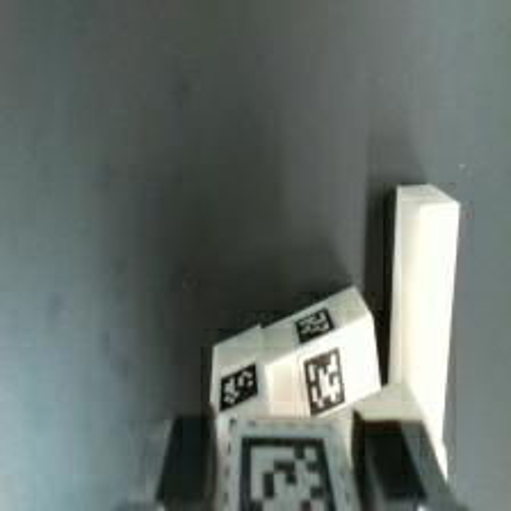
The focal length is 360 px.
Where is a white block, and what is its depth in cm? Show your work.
Pixel: (427, 220)
Endpoints: (393, 310), (450, 314)
Apparent size = sqrt((450 - 393)^2 + (314 - 310)^2) = 57 px
Physical size ≈ 3.2 cm
Distance from the camera = focal length * physical size / apparent size = 360 * 3.2 / 57 = 20.2 cm
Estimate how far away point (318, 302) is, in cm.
22.7
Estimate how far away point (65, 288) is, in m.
0.215
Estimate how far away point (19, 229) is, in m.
0.207
